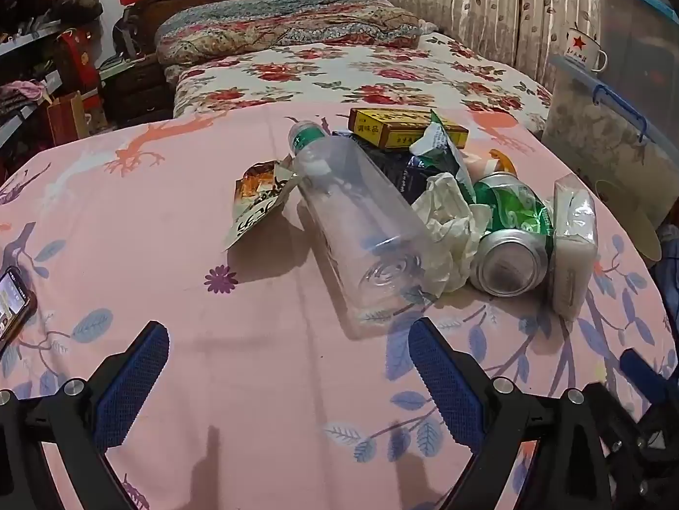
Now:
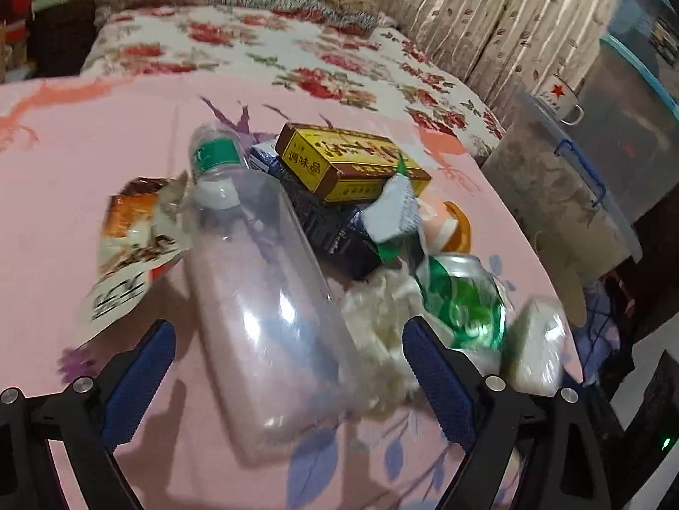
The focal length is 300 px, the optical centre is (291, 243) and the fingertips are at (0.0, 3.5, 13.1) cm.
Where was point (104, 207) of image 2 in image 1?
[231, 188]
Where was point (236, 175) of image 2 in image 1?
[325, 144]
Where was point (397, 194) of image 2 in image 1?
[432, 132]
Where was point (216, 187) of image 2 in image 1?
[312, 153]
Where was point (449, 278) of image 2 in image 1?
[491, 190]
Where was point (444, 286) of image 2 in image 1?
[490, 198]
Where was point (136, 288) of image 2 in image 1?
[268, 209]
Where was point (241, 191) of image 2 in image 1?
[331, 151]
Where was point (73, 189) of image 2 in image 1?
[203, 182]
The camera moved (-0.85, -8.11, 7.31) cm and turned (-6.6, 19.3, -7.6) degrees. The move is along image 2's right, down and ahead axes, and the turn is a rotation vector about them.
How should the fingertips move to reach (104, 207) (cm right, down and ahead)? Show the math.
In image 1: (231, 188)
Lens distortion: noticeable, but triangulation still works here
Corrected for the turn = (231, 188) rotated by (6.6, -19.3, 7.6) degrees = (122, 125)
Shift in y = 125 − 207 = -82 px
Pixels from centre = 125 − 243 = -118 px
Depth = (focal length × move down − pixels from centre × move ahead) / shift = (300 × (-8.11) − (-118) × 7.31) / (-82) = (-2433 − (-862.58)) / (-82) = -1570.42 / (-82) = 19.2 cm
Right of the camera ≈ -14.0 cm
Down from the camera ≈ -2.6 cm
From the fingertips = (right, down, depth) − fingertips = (-14.0, -2.6, 19.2) − (0.0, 3.5, 13.1) = (-14.0, -6.1, 6.1) cm
Would the fingertips close on that exact spot? no
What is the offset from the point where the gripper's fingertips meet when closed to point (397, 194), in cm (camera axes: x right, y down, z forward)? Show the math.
In image 1: (432, 132)
Lens distortion: too large to triangulate
Depth ≈ 17.4 cm
Right of the camera ≈ 6.5 cm
Down from the camera ≈ -3.0 cm
From the fingertips = (right, down, depth) − fingertips = (6.5, -3.0, 17.4) − (0.0, 3.5, 13.1) = (6.5, -6.5, 4.3) cm
Would the fingertips close on that exact spot? no
